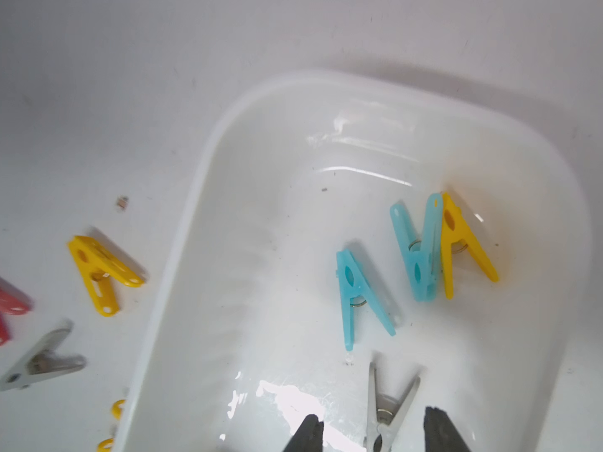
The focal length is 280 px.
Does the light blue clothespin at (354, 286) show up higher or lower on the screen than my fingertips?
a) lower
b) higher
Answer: b
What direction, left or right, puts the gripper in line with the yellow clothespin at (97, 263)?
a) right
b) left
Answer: b
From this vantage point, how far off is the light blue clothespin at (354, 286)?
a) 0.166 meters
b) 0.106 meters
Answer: a
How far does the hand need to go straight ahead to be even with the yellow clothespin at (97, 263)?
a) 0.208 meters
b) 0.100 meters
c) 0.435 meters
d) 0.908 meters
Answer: b
